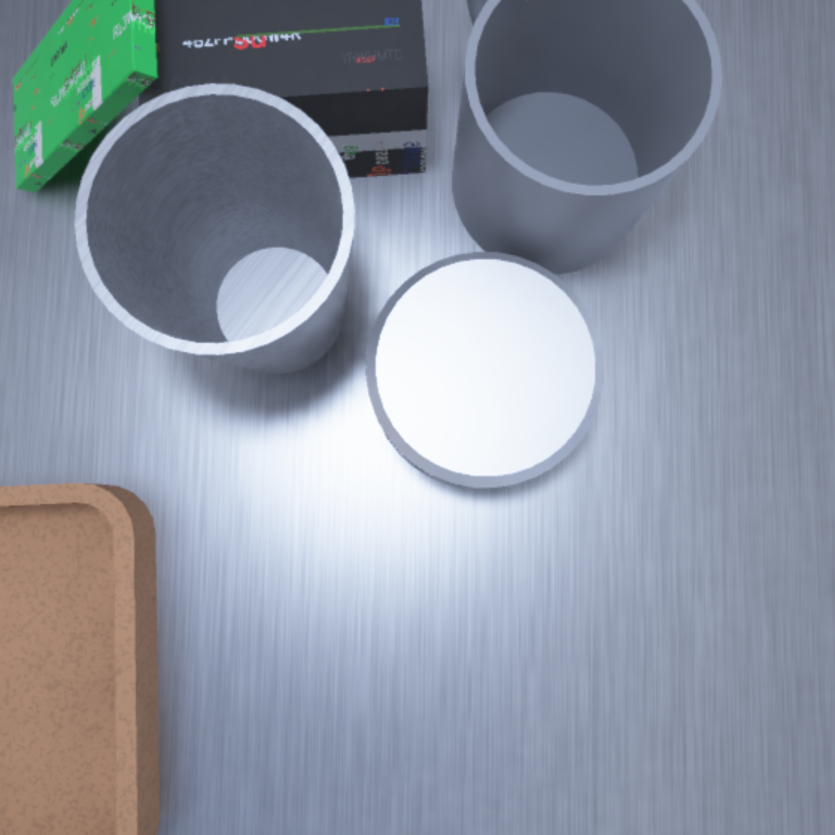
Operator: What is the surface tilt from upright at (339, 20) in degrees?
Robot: 90°
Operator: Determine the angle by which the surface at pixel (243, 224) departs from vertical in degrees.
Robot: 6°
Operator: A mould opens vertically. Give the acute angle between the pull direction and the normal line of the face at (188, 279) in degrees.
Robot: 84°
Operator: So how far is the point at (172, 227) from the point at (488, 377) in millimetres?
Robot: 118 mm
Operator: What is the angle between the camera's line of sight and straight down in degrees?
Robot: 6°
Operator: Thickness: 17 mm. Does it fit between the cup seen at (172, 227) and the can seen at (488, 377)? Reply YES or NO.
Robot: NO
